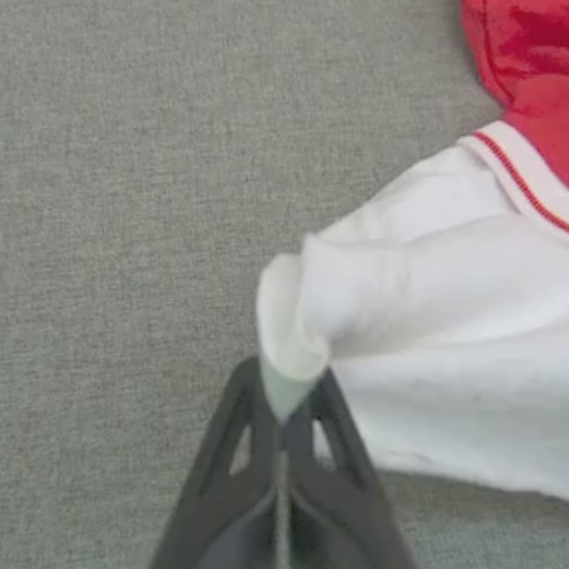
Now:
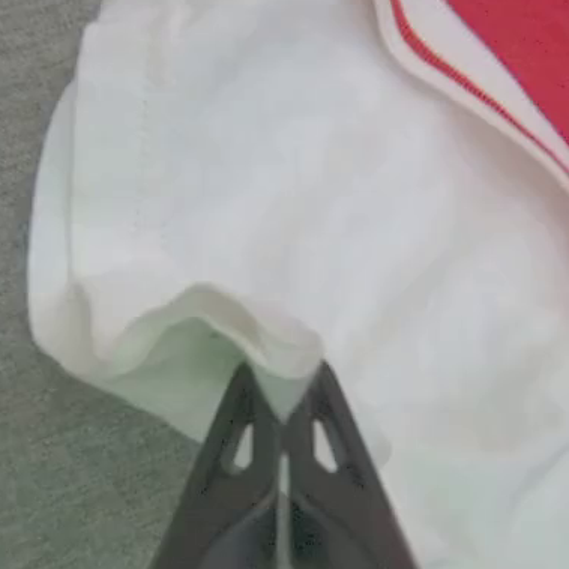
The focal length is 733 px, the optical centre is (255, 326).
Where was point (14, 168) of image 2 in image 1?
hidden
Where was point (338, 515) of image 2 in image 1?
on the gripper
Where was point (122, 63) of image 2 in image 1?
hidden
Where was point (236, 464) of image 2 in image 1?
on the gripper
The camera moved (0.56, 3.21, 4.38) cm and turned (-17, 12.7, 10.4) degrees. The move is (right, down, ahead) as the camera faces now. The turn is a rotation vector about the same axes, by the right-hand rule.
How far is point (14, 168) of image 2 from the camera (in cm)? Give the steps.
Same point in image 1: hidden, so can't triangulate
Estimated depth ≈ 13.8 cm
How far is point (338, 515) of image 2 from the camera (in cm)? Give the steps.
Same point in image 1: it moves with the camera, so can't triangulate
Estimated depth ≈ 7.5 cm
